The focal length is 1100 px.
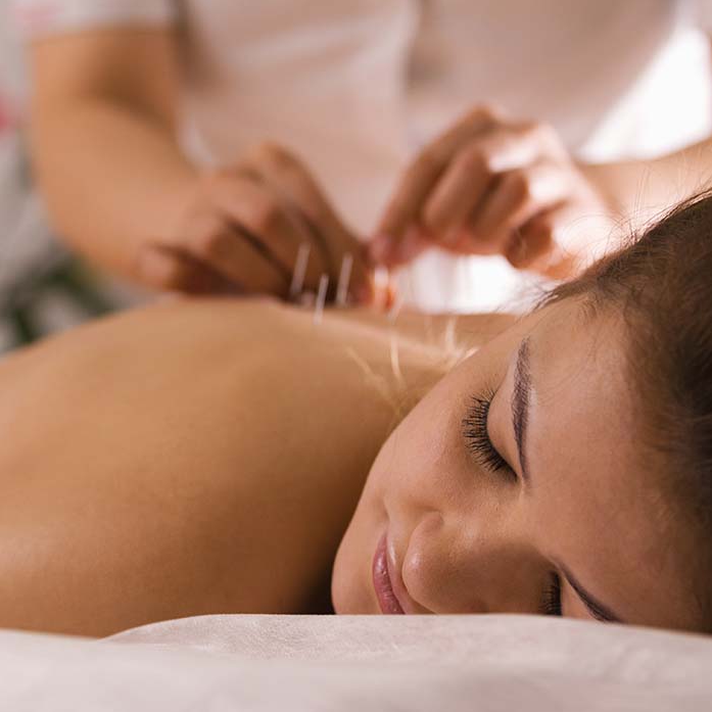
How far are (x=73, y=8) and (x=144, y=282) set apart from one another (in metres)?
0.43

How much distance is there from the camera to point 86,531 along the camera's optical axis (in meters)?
0.64

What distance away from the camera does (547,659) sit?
0.41m

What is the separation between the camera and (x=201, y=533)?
2.14 ft

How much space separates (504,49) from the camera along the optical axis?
3.92 ft

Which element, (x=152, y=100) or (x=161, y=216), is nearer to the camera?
(x=161, y=216)

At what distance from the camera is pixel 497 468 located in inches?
22.4

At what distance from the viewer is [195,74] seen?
1.27 m

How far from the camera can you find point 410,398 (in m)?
0.75

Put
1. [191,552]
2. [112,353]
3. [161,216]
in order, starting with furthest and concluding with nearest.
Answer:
[161,216], [112,353], [191,552]

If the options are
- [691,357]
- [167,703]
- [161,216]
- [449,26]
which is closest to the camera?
[167,703]

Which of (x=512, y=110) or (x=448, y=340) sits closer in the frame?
(x=448, y=340)

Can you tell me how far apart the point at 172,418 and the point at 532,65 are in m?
0.68

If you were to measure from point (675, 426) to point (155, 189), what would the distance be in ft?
2.17

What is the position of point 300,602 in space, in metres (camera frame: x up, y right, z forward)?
(-0.15, -0.03, 0.68)

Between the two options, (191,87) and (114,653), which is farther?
(191,87)

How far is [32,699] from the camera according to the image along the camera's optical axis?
16.0 inches

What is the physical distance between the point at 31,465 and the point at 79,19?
679mm

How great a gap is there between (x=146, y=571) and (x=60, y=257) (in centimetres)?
78

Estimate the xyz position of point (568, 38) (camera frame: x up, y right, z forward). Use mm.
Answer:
(346, 232, 1195)

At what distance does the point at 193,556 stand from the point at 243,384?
0.48ft

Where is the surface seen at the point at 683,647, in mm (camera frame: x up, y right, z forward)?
(-104, 117, 395)

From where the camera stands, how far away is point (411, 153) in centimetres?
124
